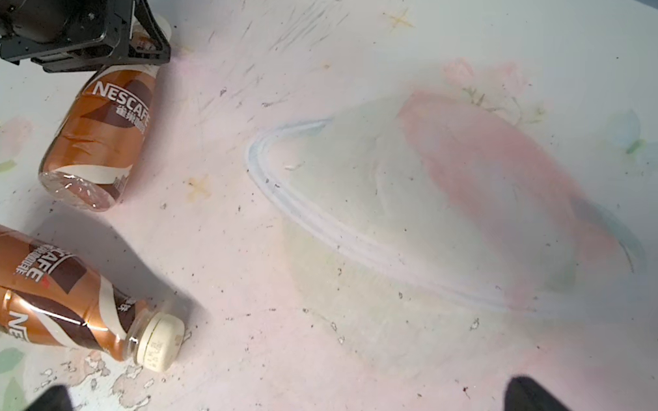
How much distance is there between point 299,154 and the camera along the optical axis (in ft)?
1.148

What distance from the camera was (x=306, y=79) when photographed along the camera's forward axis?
0.371 m

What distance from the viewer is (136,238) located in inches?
13.15

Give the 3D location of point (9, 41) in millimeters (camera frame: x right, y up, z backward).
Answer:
(-219, 104, -266)

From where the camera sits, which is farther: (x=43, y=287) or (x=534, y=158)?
(x=534, y=158)

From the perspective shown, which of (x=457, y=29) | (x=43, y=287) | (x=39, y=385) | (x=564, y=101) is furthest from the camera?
(x=457, y=29)

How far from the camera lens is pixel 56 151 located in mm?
291

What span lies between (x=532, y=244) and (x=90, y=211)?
0.333 metres

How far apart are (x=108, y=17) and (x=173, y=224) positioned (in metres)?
0.150

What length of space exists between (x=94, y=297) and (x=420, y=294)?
0.711ft

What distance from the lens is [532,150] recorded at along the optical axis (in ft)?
1.124

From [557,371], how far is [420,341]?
80 mm

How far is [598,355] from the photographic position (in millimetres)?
299

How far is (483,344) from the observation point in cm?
30.3

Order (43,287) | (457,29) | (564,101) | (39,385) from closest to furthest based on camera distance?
(43,287)
(39,385)
(564,101)
(457,29)

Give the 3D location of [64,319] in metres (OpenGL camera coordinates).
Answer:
(-0.170, -0.067, -0.272)

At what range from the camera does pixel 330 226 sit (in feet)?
1.085

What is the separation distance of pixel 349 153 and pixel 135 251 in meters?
0.181

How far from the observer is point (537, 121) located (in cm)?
34.9

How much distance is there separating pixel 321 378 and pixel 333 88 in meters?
0.206

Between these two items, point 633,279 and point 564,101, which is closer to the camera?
point 633,279

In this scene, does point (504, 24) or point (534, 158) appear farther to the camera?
point (504, 24)

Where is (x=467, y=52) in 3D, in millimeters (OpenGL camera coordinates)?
(114, 121, -371)
